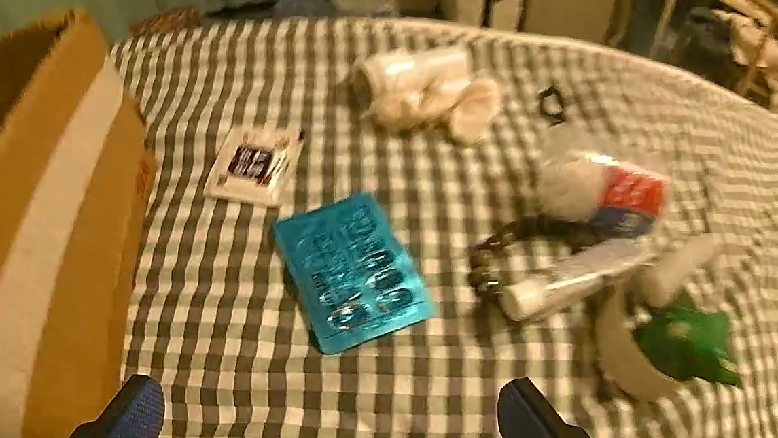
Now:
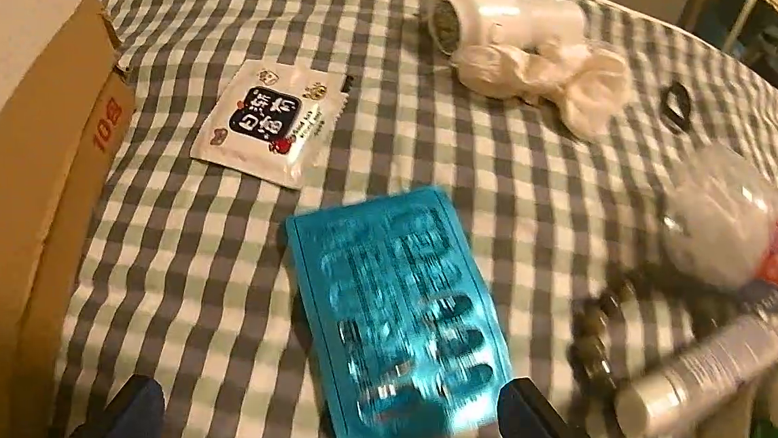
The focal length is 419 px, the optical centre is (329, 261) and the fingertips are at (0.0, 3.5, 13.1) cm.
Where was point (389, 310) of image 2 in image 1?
[342, 265]
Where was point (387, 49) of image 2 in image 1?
[326, 107]
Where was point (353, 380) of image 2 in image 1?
[324, 306]
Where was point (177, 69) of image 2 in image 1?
[183, 138]
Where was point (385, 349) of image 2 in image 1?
[341, 287]
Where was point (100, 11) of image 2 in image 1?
[132, 103]
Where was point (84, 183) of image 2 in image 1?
[136, 221]
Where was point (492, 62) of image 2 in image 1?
[395, 105]
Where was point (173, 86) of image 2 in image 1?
[182, 149]
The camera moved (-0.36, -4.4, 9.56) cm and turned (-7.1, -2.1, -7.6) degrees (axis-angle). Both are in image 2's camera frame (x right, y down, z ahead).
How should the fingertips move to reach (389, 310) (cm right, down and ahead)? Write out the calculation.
Match in image 1: (342, 265)
Lens distortion: small
With the camera's turn undone = (342, 265) rotated by (7.1, 2.1, 7.6) degrees = (360, 216)
Shift in y = 216 − 310 = -94 px
Pixels from centre = 216 − 261 = -45 px
Depth = (focal length × move down − pixels from centre × move ahead) ÷ shift = (419 × (-4.4) − (-45) × 9.56) ÷ (-94) = (-1843.6 − (-430.2)) ÷ (-94) = -1413.4 ÷ (-94) = 15.0 cm
Right of the camera = (x − centre x) × depth ÷ focal length = (389 − 329) × 15.0 ÷ 419 = 2.1 cm
Down from the camera = (y − centre y) × depth ÷ focal length = (310 − 261) × 15.0 ÷ 419 = 1.8 cm
From the fingertips = (right, down, depth) − fingertips = (2.1, 1.8, 15.0) − (0.0, 3.5, 13.1) = (2.1, -1.7, 1.9) cm
Between the fingers? no
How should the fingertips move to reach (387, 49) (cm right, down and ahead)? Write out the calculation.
Match in image 1: (326, 107)
Lens distortion: too large to triangulate
Depth ≈ 21.1 cm
Right of the camera ≈ 3.2 cm
Down from the camera ≈ -11.9 cm
From the fingertips = (right, down, depth) − fingertips = (3.2, -11.9, 21.1) − (0.0, 3.5, 13.1) = (3.2, -15.4, 8.0) cm
Between the fingers? no
